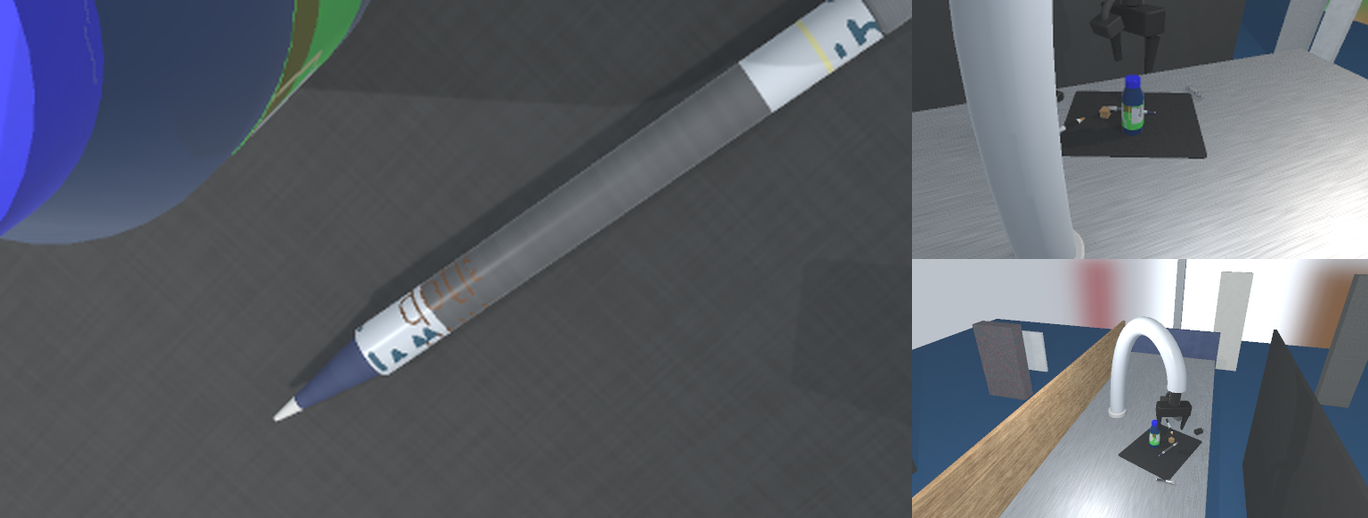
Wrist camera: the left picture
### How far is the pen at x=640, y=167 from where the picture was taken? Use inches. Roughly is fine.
7 in

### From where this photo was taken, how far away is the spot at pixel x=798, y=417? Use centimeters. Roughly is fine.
21 cm

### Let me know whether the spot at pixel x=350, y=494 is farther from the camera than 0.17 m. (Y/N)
Y

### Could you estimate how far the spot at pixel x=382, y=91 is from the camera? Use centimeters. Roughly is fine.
20 cm

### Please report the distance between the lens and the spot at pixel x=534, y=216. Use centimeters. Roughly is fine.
19 cm

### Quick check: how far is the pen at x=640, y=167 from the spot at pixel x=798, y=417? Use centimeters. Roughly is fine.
5 cm

